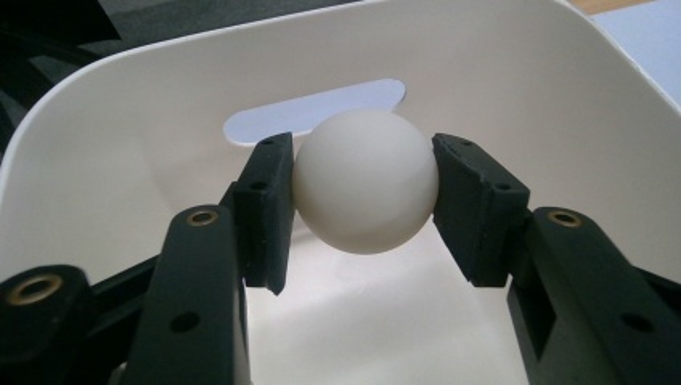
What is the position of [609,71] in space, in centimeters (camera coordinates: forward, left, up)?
(10.8, -8.4, 3.8)

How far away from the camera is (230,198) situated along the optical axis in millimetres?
85

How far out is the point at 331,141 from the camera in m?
0.10

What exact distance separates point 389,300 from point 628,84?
0.514 feet

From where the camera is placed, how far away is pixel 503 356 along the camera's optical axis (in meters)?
0.20

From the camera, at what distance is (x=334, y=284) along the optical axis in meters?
0.22

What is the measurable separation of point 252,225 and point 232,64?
0.224ft

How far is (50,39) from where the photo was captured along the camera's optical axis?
1.07 metres

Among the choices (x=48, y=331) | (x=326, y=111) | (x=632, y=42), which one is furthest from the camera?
(x=632, y=42)

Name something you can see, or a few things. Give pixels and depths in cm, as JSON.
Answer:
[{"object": "slot handle", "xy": [312, 109], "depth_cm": 27.1}, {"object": "white bin", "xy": [121, 145], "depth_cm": 12.6}, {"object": "white ball", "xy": [367, 180], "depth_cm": 9.9}]

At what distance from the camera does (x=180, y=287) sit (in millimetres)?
58

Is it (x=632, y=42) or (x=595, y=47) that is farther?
(x=632, y=42)

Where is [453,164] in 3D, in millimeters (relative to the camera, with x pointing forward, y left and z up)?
(97, -32, 8)

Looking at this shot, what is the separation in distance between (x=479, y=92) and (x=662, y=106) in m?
0.07

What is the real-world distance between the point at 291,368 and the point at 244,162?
0.12 m

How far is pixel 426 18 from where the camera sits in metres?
0.13

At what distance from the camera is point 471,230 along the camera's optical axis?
0.288 feet

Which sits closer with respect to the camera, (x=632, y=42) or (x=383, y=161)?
(x=383, y=161)
